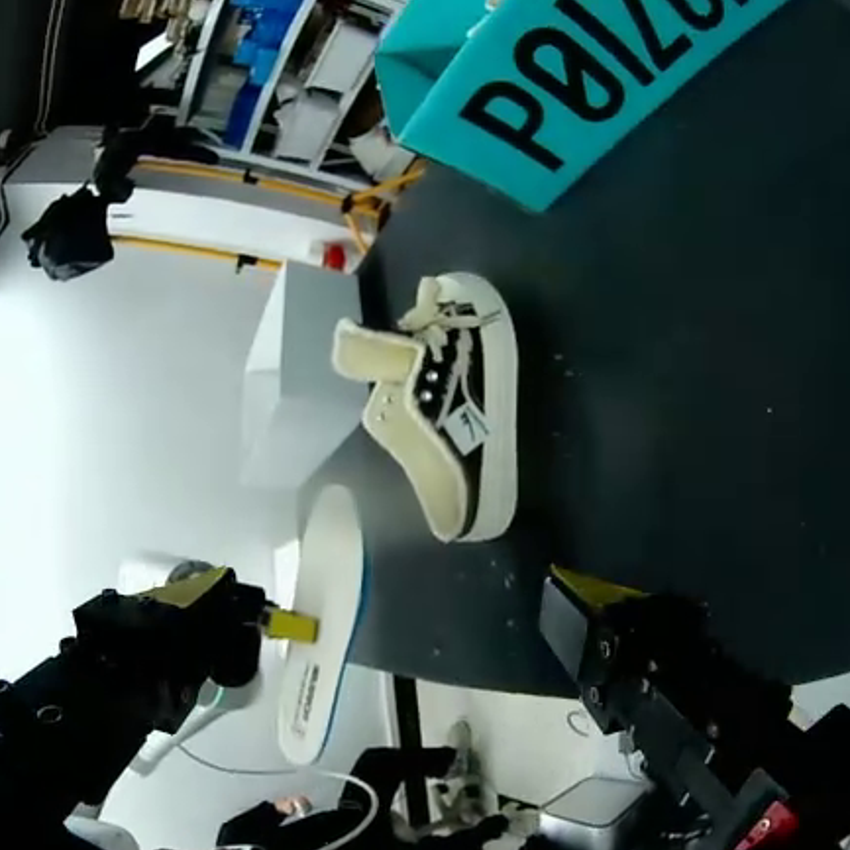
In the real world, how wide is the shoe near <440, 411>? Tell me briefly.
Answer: Best guess: 13.4cm.
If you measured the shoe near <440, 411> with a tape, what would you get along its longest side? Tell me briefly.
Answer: Estimated 19.8cm.
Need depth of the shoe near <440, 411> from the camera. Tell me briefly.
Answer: Estimated at 32.8cm.
